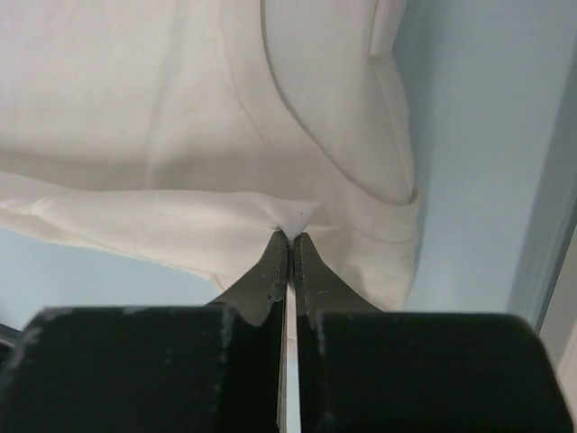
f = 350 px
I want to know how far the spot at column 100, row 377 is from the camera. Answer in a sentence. I'd estimate 31 mm.
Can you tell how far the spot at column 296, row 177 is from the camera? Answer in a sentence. I'd estimate 188 mm.
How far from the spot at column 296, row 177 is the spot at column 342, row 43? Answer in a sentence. It's about 68 mm.
